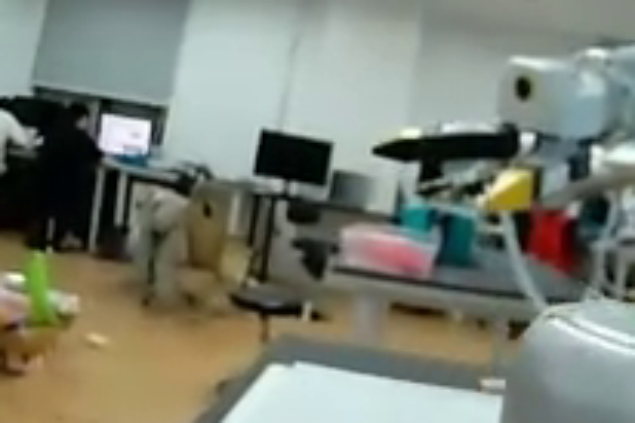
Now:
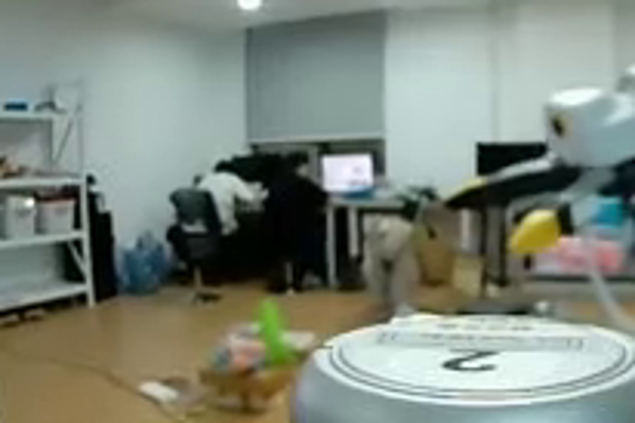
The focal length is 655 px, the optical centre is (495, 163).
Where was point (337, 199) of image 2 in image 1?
[110, 160]
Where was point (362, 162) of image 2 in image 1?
[141, 127]
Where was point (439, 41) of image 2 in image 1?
[244, 20]
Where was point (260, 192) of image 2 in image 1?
[35, 139]
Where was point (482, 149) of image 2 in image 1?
[265, 136]
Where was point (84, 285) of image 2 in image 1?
out of view
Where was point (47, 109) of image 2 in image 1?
out of view
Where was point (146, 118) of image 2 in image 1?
out of view
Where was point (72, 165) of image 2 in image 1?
out of view
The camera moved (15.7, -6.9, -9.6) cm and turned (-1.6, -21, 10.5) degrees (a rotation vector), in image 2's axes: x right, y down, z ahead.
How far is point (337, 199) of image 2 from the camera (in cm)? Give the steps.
Match in image 1: (110, 160)
Lens distortion: too large to triangulate
Depth by eye ≈ 508.8 cm
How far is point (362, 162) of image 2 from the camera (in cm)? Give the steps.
Match in image 1: (141, 127)
Lens distortion: too large to triangulate
Depth by eye ≈ 527.9 cm
